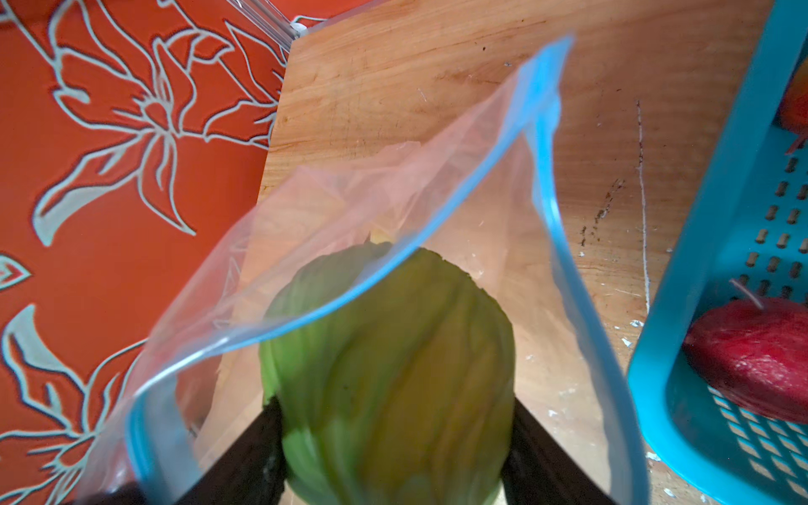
How far left or right should I steer the arm to line up with the teal basket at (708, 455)? I need it in millimetres. Number only. Use signs: + is left. Answer: -133
Find the depth of the teal basket. I need it in millimetres. Number only. Answer: 119
